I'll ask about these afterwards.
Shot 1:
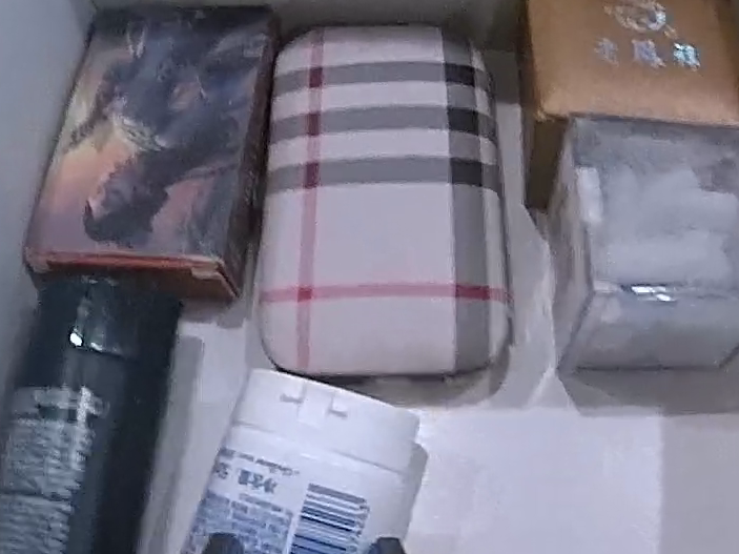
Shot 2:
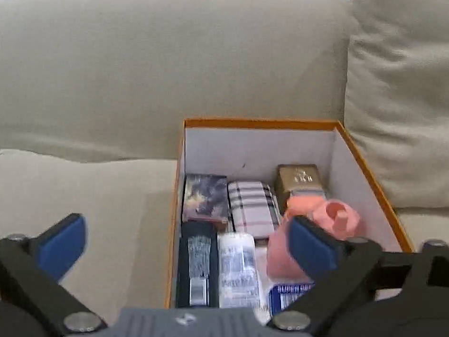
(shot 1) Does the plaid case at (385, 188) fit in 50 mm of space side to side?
nope

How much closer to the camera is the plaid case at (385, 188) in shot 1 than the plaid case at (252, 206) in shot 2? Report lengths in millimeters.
263 mm

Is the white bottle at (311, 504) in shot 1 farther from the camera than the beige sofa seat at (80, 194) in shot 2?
nope

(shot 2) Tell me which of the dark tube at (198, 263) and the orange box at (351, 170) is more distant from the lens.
the orange box

